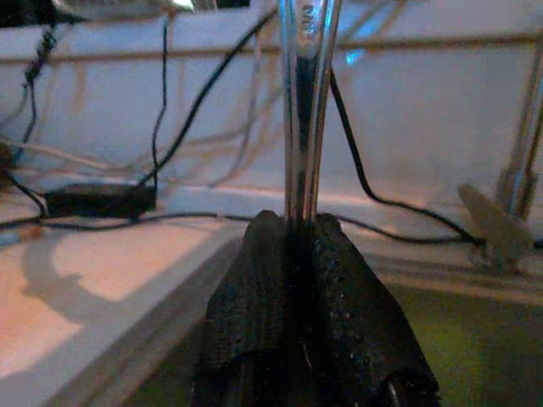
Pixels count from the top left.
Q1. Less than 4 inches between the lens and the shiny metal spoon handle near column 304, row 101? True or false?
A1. true

